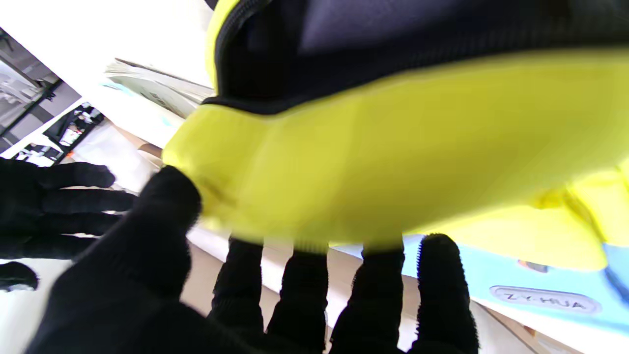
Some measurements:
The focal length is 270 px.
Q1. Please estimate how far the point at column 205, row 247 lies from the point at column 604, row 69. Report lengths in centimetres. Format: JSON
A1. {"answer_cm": 76.6}

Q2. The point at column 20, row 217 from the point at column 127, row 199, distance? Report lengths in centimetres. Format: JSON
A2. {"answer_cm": 8.7}

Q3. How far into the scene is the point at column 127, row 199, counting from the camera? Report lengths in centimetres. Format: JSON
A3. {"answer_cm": 27.1}

